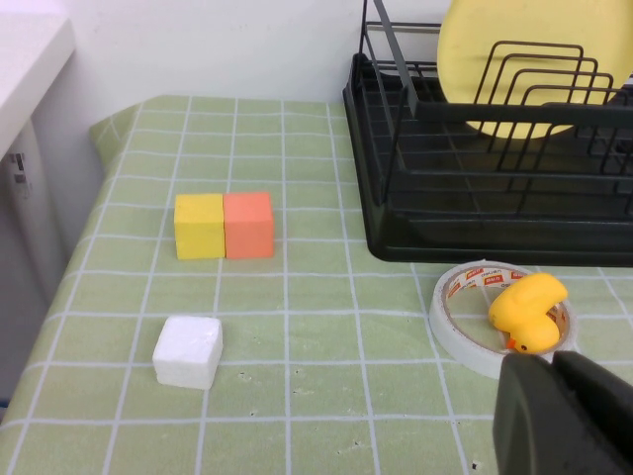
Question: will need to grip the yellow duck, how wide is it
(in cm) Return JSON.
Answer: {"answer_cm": 5}

